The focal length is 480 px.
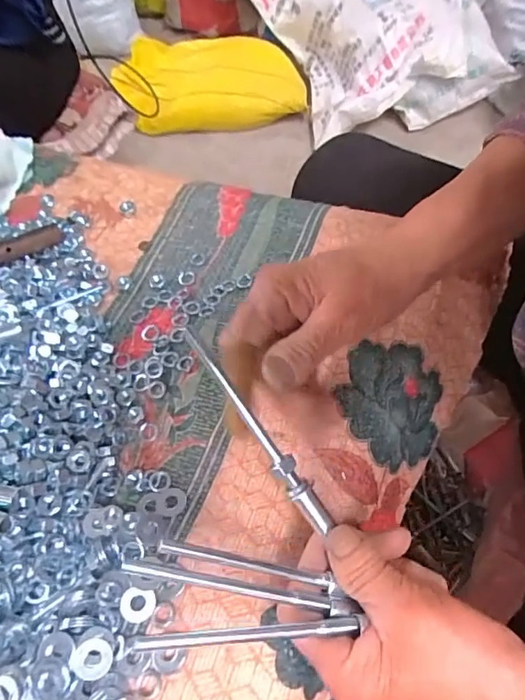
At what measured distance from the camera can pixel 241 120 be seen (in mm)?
1397

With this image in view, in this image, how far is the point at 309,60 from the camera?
55.64 inches

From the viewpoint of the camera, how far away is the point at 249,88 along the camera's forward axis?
134.9 cm

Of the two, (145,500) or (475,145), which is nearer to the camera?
(145,500)

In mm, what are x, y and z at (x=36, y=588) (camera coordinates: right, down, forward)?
(-122, 133, 268)

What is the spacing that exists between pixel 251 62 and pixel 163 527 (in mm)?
1492

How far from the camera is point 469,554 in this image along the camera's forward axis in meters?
0.54

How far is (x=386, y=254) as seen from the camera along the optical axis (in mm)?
257

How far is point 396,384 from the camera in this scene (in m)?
0.32

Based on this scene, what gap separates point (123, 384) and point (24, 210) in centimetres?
23.7

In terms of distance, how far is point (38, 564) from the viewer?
0.27 meters

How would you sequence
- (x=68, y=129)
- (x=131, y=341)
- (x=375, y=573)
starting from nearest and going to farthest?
1. (x=375, y=573)
2. (x=131, y=341)
3. (x=68, y=129)

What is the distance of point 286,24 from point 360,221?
1209mm

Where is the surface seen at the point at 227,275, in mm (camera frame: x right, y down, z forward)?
(-24, -56, 398)

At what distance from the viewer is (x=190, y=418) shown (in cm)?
33.2

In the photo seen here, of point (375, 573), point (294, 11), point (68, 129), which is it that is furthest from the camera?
point (294, 11)

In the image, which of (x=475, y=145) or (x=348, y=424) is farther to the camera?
(x=475, y=145)

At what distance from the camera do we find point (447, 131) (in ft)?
4.51

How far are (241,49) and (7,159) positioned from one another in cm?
120.0

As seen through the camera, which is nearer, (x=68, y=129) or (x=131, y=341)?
(x=131, y=341)

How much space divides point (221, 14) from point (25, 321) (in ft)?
5.48

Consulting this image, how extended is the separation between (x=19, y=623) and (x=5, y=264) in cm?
26.0

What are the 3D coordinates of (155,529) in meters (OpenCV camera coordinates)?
(-0.061, 0.108, 0.285)
